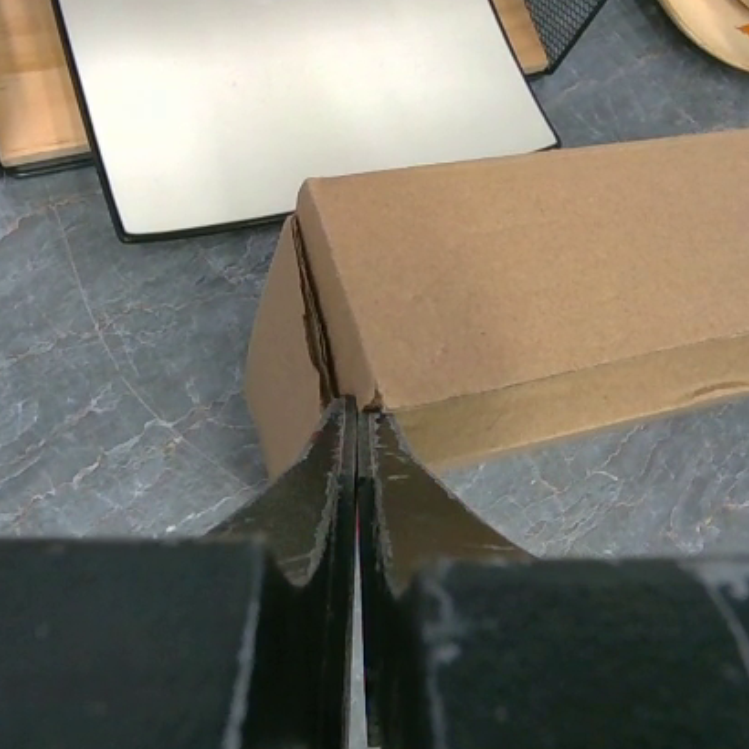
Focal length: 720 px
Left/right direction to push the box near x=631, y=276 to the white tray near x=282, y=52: left.
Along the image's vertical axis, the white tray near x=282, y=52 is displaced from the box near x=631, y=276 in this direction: up.
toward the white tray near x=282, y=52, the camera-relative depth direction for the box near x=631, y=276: farther
